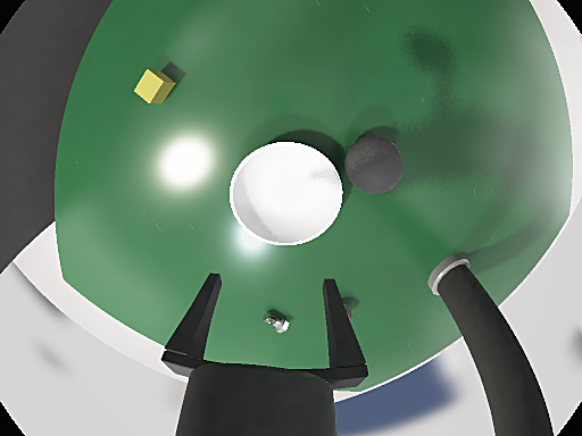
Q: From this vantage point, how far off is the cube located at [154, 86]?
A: Looks like 14.4 cm.
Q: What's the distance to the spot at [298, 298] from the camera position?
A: 32.0 cm.
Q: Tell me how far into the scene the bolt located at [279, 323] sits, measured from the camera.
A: The bolt located at [279, 323] sits about 32.8 cm away.
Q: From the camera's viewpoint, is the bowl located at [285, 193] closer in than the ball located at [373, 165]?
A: no
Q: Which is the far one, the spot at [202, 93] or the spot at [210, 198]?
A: the spot at [210, 198]
